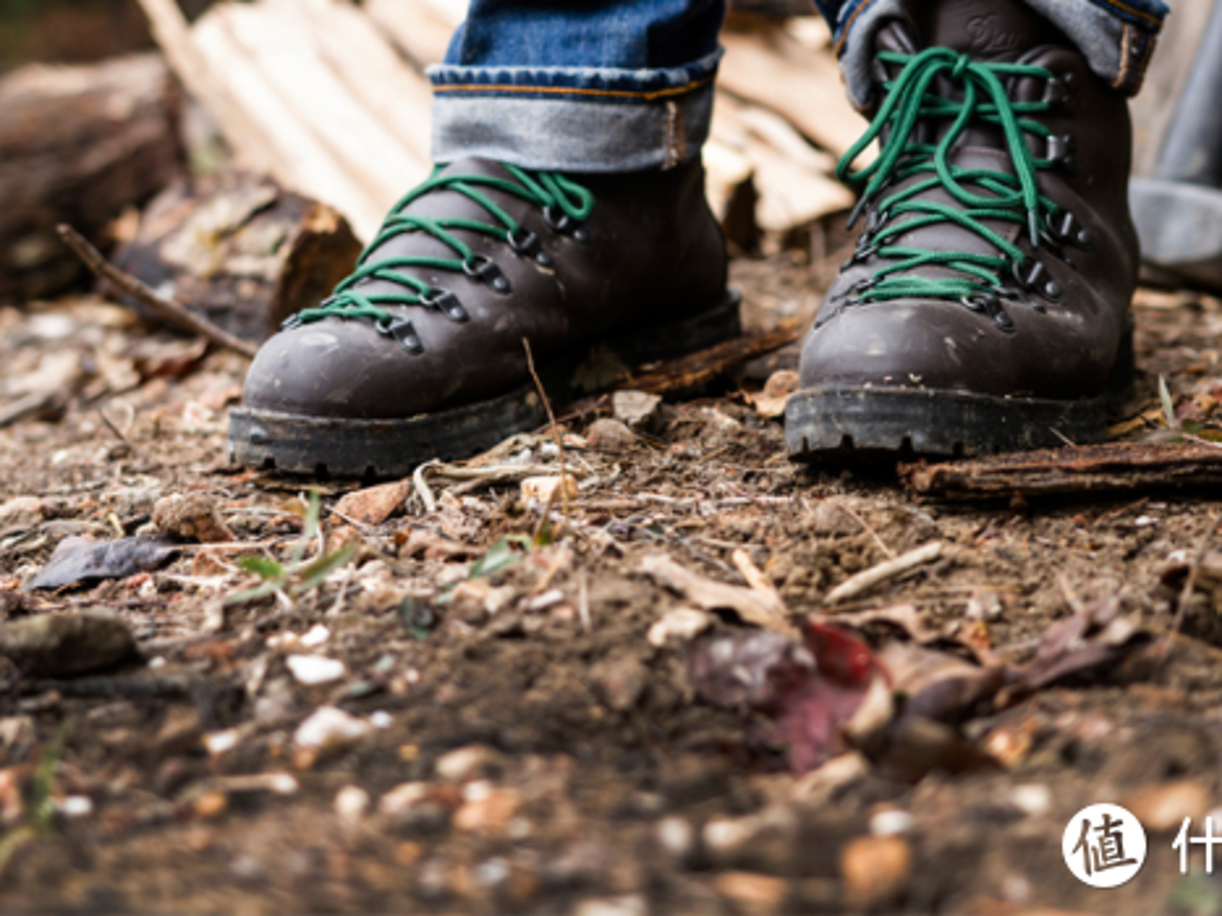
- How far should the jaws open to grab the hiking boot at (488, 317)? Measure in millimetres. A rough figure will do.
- 96 mm
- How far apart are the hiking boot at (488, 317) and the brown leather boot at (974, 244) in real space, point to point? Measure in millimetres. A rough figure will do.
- 173 mm
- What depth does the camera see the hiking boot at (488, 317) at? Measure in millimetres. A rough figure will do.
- 561 mm
